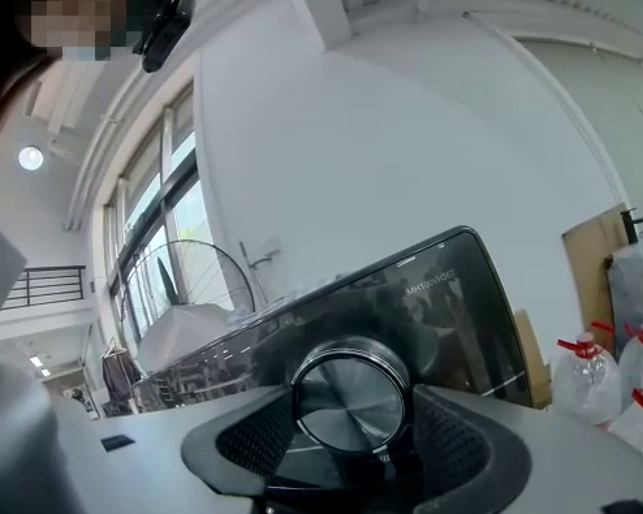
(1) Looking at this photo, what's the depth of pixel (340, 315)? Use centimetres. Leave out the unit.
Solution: 10.0
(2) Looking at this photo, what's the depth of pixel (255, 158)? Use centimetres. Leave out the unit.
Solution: 111.4
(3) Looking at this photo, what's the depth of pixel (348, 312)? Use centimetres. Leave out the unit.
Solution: 9.9
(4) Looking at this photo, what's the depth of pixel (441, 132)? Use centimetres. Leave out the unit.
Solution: 76.2
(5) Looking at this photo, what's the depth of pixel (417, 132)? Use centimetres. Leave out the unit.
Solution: 80.4
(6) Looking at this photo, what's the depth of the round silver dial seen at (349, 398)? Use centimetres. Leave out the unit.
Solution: 7.8
